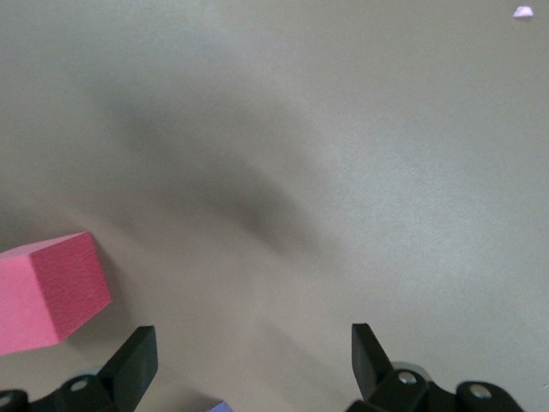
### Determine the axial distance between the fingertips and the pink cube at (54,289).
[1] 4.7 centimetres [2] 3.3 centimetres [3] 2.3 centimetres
1

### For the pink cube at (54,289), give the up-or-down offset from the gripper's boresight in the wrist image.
0.2 centimetres up.

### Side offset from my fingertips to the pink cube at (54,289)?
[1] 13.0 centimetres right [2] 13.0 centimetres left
2

